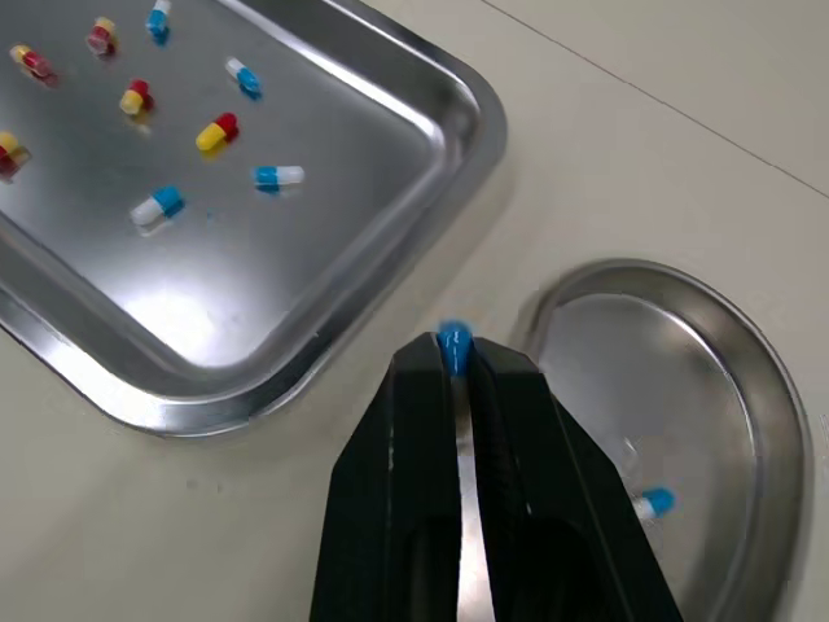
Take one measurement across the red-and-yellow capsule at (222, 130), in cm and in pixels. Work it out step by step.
Actual size ≈ 2.1 cm
Edge pixels: (200, 148), (236, 119)
Apparent size = √((236 - 200)² + (148 - 119)²) = 46 px
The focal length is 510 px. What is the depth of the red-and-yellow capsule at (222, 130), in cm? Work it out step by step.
Distance = focal length · actual size / apparent size = 510 · 2.1 / 46 = 23.3 cm
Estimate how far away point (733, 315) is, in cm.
19.7
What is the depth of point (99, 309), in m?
0.186
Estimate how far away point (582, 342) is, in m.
0.196
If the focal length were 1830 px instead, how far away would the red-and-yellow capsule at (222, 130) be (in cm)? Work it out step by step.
Distance = focal length · actual size / apparent size = 1830 · 2.1 / 46 = 83.5 cm
